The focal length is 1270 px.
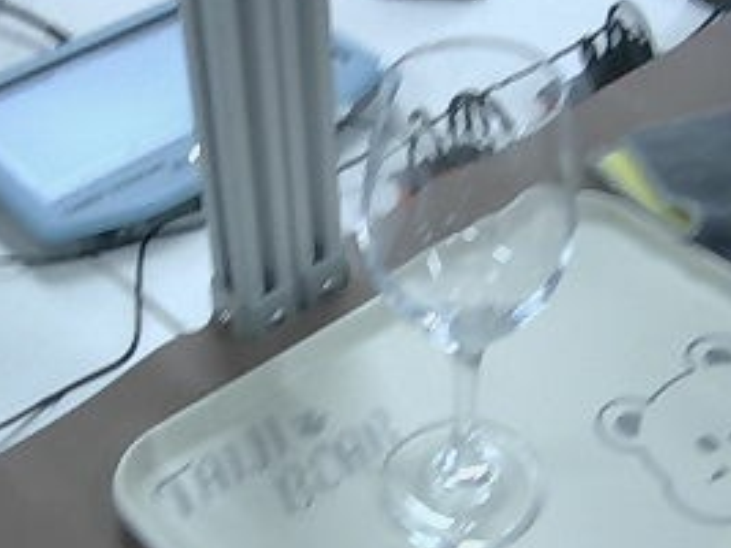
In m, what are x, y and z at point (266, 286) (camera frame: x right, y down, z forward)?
(-0.048, 0.006, 0.620)

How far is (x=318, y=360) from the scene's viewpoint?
24.16 inches

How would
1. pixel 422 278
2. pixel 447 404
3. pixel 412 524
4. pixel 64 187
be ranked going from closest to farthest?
pixel 422 278 → pixel 412 524 → pixel 447 404 → pixel 64 187

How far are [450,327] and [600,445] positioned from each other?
0.14 meters

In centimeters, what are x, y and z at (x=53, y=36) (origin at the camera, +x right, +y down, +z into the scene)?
(-26.5, -20.1, 107.5)

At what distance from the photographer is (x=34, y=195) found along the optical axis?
0.87 meters

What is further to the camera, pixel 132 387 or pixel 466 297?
pixel 132 387

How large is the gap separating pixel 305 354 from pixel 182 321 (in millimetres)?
206

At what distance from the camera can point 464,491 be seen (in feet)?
1.79

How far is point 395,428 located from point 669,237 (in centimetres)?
19.0

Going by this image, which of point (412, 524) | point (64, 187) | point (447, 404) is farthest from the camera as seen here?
point (64, 187)

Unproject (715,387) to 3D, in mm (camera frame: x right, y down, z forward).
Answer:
(161, 52, 590)

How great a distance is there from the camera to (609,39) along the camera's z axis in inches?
36.27

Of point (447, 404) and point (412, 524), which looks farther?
point (447, 404)

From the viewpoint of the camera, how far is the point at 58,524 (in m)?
0.54

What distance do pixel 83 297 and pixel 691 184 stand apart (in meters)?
0.39

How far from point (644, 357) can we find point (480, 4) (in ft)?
1.84

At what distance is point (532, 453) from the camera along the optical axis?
0.56 m

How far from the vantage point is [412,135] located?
447 mm

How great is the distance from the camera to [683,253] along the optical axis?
25.84 inches

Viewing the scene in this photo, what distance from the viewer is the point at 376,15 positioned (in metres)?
1.09

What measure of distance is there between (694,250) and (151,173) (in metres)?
0.39
